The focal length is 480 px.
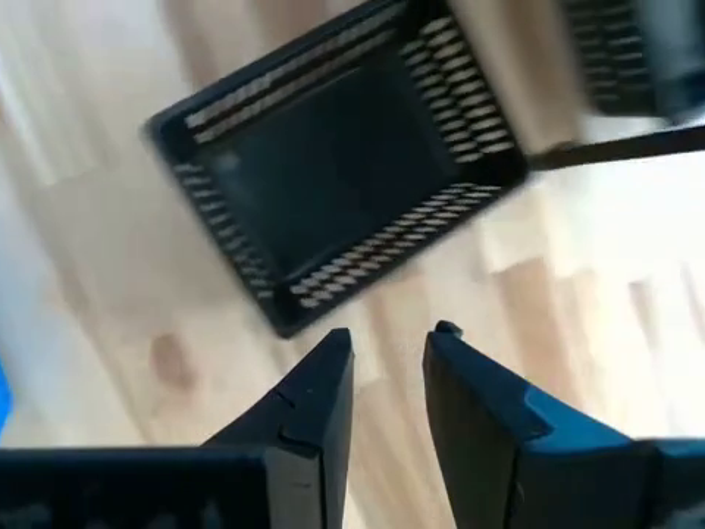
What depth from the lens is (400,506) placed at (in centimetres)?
29.6

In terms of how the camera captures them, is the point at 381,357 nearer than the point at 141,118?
No

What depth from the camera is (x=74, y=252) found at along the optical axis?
23.7 centimetres

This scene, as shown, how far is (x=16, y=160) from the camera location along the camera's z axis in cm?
22.7

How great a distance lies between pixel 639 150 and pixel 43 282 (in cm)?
31.2

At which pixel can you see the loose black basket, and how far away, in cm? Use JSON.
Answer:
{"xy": [337, 162], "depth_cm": 26.7}

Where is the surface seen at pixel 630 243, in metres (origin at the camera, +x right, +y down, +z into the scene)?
(0.188, -0.014, 0.322)

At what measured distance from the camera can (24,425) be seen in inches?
9.36

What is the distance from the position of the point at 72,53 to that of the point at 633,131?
334mm

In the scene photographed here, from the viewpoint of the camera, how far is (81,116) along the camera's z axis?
0.763ft

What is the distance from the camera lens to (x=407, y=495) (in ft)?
0.97

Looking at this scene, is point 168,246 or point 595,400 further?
point 595,400

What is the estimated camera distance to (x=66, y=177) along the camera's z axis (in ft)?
0.77

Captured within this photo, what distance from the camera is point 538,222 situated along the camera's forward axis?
0.30 m

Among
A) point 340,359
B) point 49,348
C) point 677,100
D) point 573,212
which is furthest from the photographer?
point 573,212

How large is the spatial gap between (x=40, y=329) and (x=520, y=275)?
27.4 cm

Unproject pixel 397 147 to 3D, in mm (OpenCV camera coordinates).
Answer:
(26, -67, 274)

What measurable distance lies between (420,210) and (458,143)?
1.85 inches
